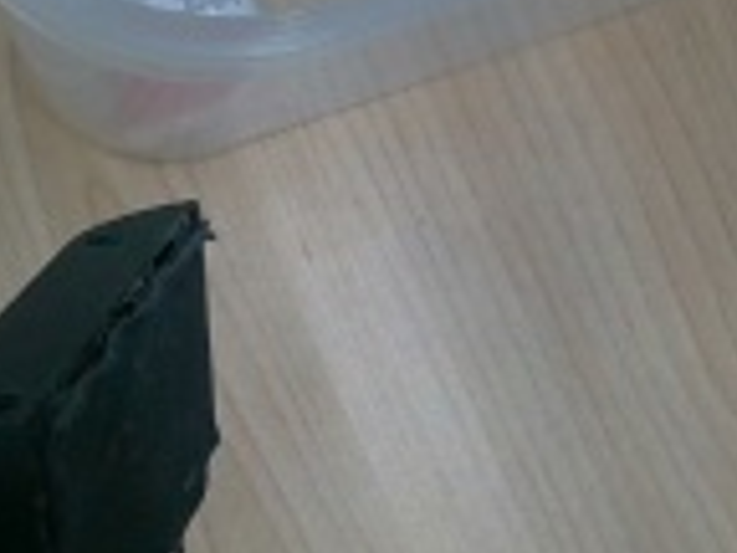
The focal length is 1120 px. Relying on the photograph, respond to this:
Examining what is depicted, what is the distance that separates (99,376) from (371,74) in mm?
162

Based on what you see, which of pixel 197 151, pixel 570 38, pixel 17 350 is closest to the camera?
pixel 17 350

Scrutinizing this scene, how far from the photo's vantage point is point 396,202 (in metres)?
0.237

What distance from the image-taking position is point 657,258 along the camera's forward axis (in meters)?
0.249

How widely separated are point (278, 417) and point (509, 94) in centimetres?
8.6

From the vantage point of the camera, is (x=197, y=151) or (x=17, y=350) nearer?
(x=17, y=350)

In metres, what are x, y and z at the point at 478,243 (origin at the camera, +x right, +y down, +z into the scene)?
(0.024, -0.007, 0.240)

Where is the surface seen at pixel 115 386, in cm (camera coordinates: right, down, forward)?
(-1.7, 0.8, 8.0)

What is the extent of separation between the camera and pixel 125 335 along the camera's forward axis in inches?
3.23

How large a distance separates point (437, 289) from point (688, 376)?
6.2 centimetres

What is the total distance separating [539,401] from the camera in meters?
0.241

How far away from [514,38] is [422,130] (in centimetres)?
3.0

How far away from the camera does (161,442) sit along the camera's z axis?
3.50 inches

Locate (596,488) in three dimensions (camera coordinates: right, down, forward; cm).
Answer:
(5.0, 4.6, 24.1)

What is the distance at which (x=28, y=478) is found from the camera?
70 mm

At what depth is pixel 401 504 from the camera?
232mm

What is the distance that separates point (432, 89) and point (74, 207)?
0.257 ft

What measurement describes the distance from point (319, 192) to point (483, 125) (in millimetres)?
40

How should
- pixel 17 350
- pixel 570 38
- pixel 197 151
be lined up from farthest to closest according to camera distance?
pixel 570 38 → pixel 197 151 → pixel 17 350

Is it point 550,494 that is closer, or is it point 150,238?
point 150,238

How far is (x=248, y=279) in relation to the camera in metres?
0.229

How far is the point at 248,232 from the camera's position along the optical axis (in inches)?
9.05
